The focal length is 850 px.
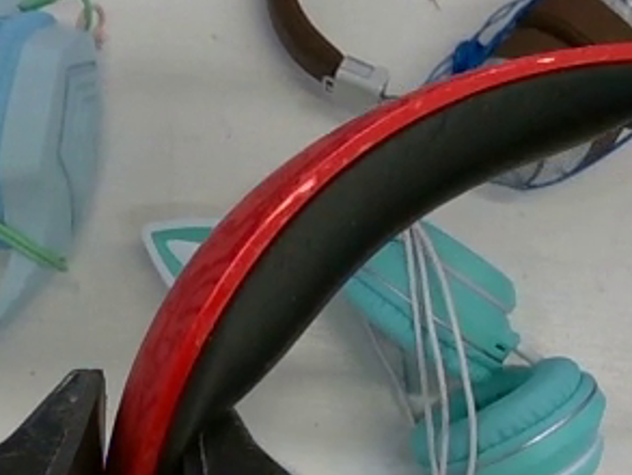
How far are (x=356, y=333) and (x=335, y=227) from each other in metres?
0.344

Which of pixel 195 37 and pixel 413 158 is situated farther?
pixel 195 37

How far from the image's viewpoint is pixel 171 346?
0.110 metres

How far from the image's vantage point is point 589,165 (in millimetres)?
493

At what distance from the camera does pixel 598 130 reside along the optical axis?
0.140m

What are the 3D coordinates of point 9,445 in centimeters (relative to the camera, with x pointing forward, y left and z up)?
(9.8, 3.7, -2.6)

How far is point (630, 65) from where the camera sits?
0.446 feet

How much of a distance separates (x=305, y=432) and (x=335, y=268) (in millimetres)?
338

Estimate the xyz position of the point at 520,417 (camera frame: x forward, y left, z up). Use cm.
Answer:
(38.1, -8.7, -7.9)

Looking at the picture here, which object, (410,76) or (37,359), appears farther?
(410,76)

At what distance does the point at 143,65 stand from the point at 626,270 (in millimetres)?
289

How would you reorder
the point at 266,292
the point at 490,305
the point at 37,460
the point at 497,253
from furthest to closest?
the point at 497,253 → the point at 490,305 → the point at 266,292 → the point at 37,460

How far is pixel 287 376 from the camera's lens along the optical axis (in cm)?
45.4

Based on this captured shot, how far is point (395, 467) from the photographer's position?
44.9cm

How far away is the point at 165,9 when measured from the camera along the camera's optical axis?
1.624ft

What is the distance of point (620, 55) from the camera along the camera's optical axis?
0.135 metres

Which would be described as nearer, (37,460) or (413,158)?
(37,460)

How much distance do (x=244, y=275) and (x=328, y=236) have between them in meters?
0.016

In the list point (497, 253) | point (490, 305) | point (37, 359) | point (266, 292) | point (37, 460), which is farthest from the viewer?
point (497, 253)

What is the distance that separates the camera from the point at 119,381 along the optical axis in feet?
1.457

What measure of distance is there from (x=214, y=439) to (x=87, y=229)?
376 millimetres

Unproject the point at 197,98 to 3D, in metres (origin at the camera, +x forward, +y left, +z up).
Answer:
(0.485, 0.068, 0.079)

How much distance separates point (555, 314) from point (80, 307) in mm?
256
